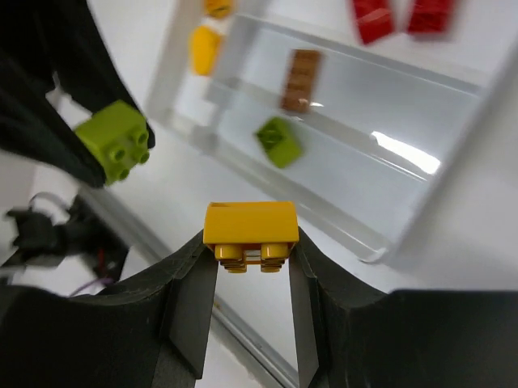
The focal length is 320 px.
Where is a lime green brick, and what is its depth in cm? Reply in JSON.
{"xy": [116, 133], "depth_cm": 15.9}
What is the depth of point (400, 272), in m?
0.289
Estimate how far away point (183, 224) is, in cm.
45.6
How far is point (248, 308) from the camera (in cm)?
39.0
